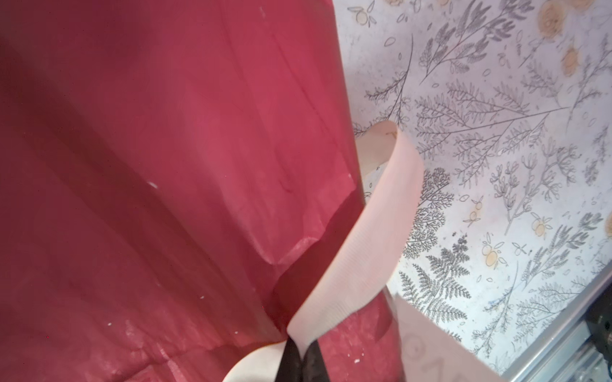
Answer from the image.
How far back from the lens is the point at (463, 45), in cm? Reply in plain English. Measured from the camera, the point at (463, 45) is 18.3 centimetres away.
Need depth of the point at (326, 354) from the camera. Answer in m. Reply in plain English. The point at (326, 354) is at a depth of 0.105 metres.
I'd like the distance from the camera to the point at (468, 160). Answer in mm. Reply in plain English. The point at (468, 160) is at a depth of 193 millimetres.
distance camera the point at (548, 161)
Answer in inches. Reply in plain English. The camera is separated from the point at (548, 161) by 8.5 inches.
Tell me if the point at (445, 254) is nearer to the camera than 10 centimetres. Nope.
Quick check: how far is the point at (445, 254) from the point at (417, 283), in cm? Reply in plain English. Going straight from the point at (445, 254) to the point at (417, 283) covers 3.2 centimetres.
